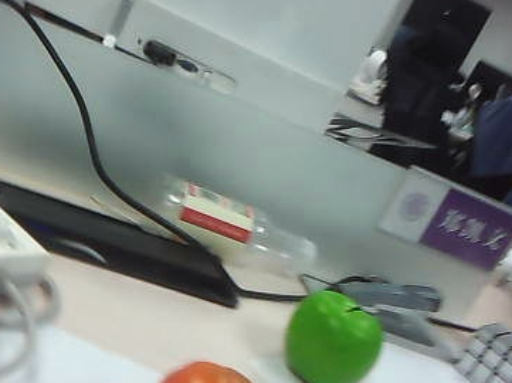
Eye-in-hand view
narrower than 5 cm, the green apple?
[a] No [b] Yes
a

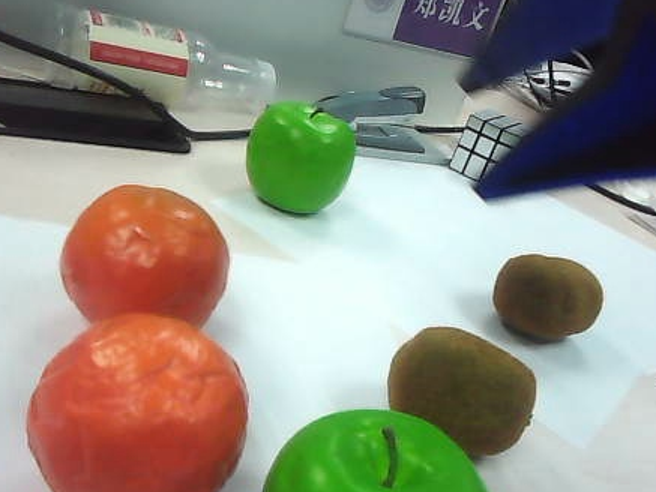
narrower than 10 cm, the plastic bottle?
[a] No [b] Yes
b

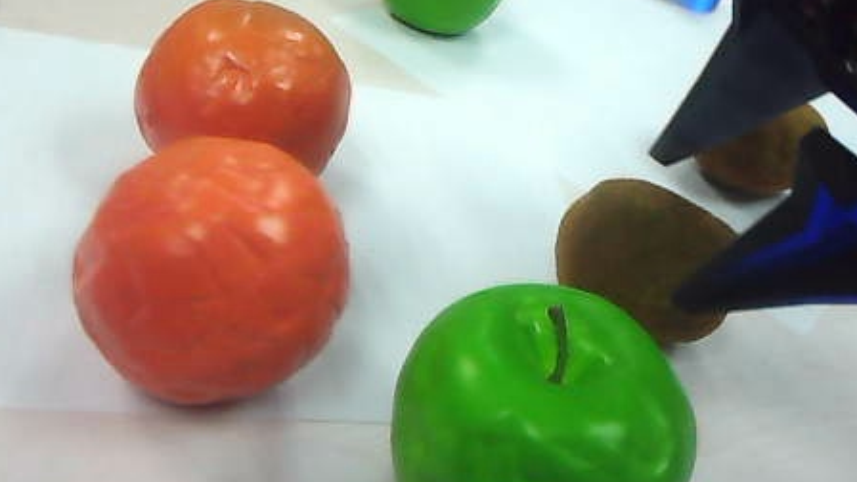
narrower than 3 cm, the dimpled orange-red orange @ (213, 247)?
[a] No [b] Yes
a

